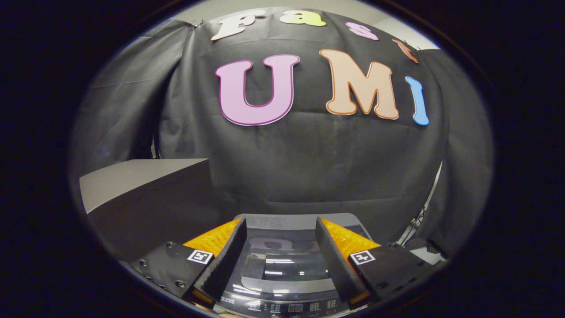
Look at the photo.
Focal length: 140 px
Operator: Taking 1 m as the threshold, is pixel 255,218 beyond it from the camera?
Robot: no
